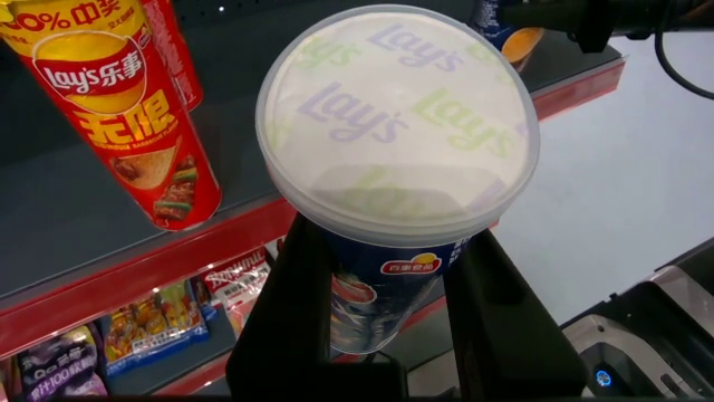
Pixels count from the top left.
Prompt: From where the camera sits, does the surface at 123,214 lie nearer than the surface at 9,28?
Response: no

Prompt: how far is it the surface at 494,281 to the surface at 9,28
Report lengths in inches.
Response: 8.5

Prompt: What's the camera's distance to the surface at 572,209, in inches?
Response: 59.4

